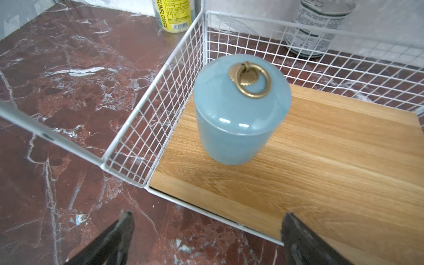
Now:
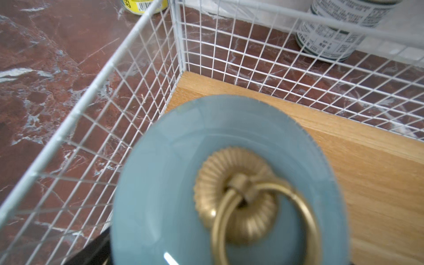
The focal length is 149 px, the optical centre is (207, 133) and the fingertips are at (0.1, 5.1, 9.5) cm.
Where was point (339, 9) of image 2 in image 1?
[309, 20]
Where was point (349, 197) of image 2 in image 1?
[320, 135]
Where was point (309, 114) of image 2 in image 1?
[293, 88]
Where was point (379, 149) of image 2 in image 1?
[343, 108]
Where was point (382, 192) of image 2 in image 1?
[344, 132]
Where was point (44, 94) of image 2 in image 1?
[113, 81]
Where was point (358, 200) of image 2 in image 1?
[327, 137]
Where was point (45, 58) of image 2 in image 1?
[112, 61]
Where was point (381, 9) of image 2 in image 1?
[335, 19]
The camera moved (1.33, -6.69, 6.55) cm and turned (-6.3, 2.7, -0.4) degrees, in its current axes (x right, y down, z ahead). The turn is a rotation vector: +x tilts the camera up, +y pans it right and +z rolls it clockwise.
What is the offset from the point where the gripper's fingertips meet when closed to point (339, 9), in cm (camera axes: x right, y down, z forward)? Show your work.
Same point in image 1: (309, 20)
Lens distortion: small
With the camera's turn undone = (309, 20) rotated by (6.3, -2.7, 0.4) degrees = (309, -3)
Disparity in x = 309 − 339 = -30 px
Pixels from centre = 309 − 207 = 102 px
Depth = (focal length × move right − pixels from centre × move ahead) ÷ disparity = (149 × 1.33 − 102 × 6.55) ÷ (-30) = (198.17 − 668.1) ÷ (-30) = -469.93 ÷ (-30) = 15.7 cm
Right of the camera ≈ 14.0 cm
Down from the camera ≈ -12.3 cm
From the fingertips = (right, down, depth) − fingertips = (14.0, -12.3, 15.7) − (0.1, 5.1, 9.5) = (13.9, -17.4, 6.2) cm
Between the fingers? no
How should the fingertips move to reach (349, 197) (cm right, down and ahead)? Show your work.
Same point in image 1: (320, 135)
Lens distortion: small
With the camera's turn undone = (320, 135) rotated by (6.3, -2.7, 0.4) degrees = (310, 120)
Disparity in y = 120 − 197 = -77 px
Pixels from centre = 120 − 133 = -13 px
Depth = (focal length × move down − pixels from centre × move ahead) ÷ disparity = (149 × (-6.69) − (-13) × 6.55) ÷ (-77) = (-996.81 − (-85.15)) ÷ (-77) = -911.66 ÷ (-77) = 11.8 cm
Right of the camera ≈ 11.3 cm
Down from the camera ≈ 4.7 cm
From the fingertips = (right, down, depth) − fingertips = (11.3, 4.7, 11.8) − (0.1, 5.1, 9.5) = (11.2, -0.4, 2.3) cm
Between the fingers? no
